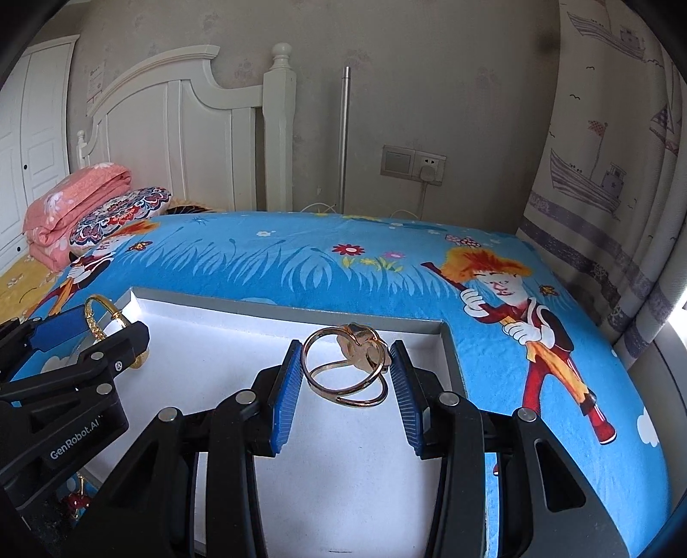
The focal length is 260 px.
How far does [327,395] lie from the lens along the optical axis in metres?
0.115

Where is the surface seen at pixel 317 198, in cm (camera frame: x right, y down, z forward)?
(-8.6, -25.7, 76.9)

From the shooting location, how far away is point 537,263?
362mm

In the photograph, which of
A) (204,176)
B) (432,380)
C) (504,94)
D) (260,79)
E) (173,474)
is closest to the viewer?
(173,474)

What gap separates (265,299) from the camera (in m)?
0.247

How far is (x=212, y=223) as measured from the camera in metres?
0.382

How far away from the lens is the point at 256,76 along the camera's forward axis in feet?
1.918

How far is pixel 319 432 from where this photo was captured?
14.2cm

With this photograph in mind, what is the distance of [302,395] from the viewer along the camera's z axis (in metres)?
0.163

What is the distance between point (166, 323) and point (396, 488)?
0.725ft

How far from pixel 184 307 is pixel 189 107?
2.755 feet

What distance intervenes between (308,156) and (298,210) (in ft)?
0.585

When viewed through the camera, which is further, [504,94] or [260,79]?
[260,79]

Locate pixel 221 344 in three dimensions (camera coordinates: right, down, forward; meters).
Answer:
(-0.098, 0.048, 0.190)

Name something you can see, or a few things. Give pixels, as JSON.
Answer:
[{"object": "looped bracelet", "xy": [343, 373]}]

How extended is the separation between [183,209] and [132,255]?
1.660ft

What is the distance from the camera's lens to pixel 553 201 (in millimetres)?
372

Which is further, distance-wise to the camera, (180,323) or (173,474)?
(180,323)
